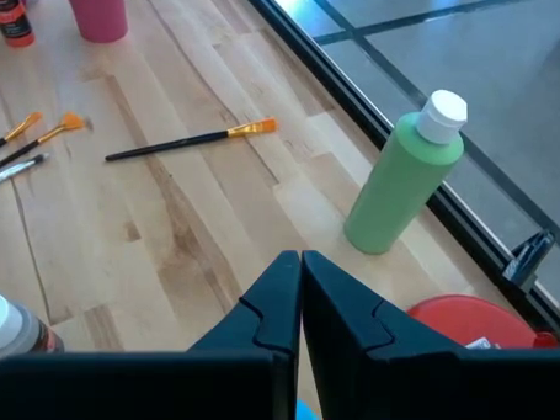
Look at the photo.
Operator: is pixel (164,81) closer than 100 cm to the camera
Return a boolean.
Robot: True
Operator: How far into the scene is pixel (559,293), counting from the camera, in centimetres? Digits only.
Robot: 136.4
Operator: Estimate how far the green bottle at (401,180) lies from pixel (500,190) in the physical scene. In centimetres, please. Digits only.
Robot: 152.0
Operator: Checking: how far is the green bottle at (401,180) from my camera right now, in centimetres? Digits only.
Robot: 29.2
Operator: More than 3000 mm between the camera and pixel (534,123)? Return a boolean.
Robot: False
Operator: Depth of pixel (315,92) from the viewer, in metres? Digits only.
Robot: 0.491
